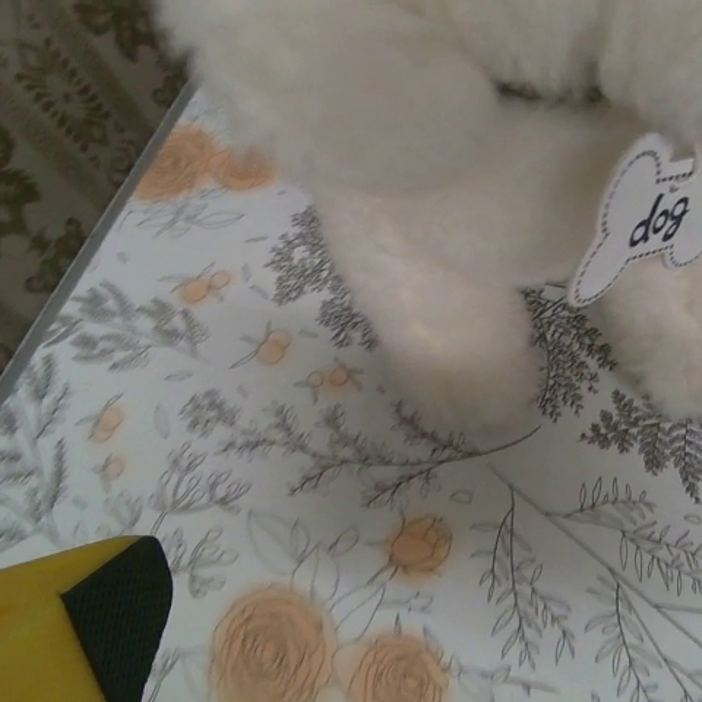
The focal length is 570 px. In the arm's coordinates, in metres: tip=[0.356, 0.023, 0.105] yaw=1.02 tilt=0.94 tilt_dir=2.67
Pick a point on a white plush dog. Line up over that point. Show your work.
White plush dog: at (516, 176)
Going straight down, the gripper lands at: (475, 600)
Error right in the image ~ 0.017 m
Error up in the image ~ 0.067 m
Image right, in the arm's axes = (cos(yaw), sin(yaw)) = (cos(1.02), sin(1.02)) = (0.523, 0.852)
Image up, in the arm's axes = (-sin(yaw), cos(yaw)) = (-0.852, 0.523)
Move = error right * image right + error up * image up = 0.017 * (0.523, 0.852) + 0.067 * (-0.852, 0.523) = (-0.048, 0.050) m
Goal = tip + move = (0.356, 0.023) + (-0.048, 0.050) = (0.308, 0.073) m
Distance to move = sqrt((-0.048)**2 + 0.050**2) = 0.069 m
Already lined up (within 0.02 m)? 0.069 >= 0.02, so no
